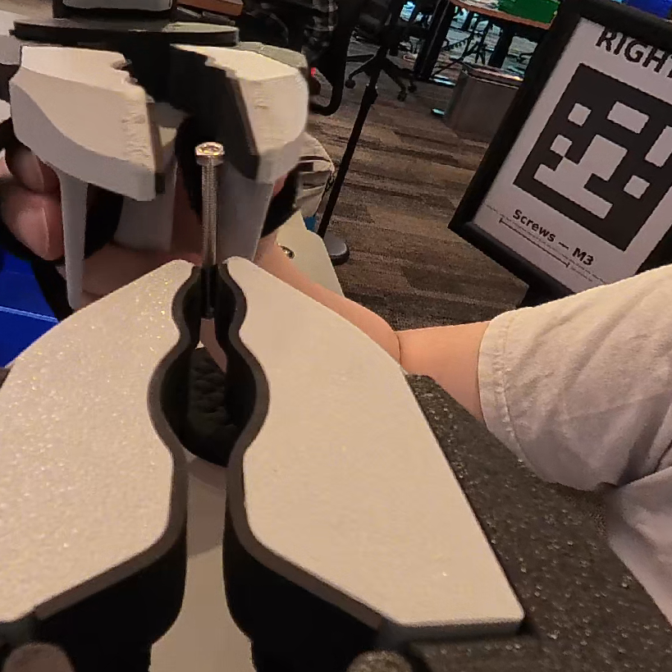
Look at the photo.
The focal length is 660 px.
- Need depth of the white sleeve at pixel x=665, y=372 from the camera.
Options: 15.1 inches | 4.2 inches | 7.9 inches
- 15.1 inches
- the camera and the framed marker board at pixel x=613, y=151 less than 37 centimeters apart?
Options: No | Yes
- No
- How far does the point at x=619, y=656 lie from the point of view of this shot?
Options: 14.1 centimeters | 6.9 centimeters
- 6.9 centimeters
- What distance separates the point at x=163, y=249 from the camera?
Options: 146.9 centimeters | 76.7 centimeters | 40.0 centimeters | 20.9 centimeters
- 20.9 centimeters
